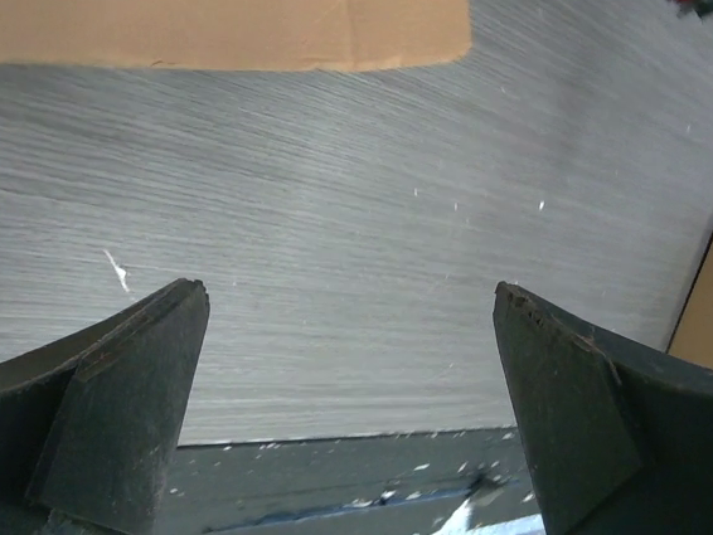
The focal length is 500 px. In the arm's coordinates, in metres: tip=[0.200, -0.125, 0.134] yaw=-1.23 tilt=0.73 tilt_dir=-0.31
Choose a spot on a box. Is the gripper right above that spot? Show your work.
Box: pixel (281, 0)
Where the gripper would land: (235, 205)
Error right in the picture ≈ 0.026 m
Error up in the picture ≈ 0.096 m
Picture right, in the arm's axes = (cos(yaw), sin(yaw)) = (cos(-1.23), sin(-1.23)) = (0.334, -0.942)
Picture up, in the arm's axes = (-sin(yaw), cos(yaw)) = (0.942, 0.334)
Move = error right × picture right + error up × picture up = 0.026 × (0.334, -0.942) + 0.096 × (0.942, 0.334) = (0.099, 0.008) m
New position = tip + move = (0.200, -0.125) + (0.099, 0.008) = (0.299, -0.117) m
Length of the move = √(0.099² + 0.008²) = 0.099 m
Lined up (within 0.02 m)? 0.099 ≥ 0.02, so no
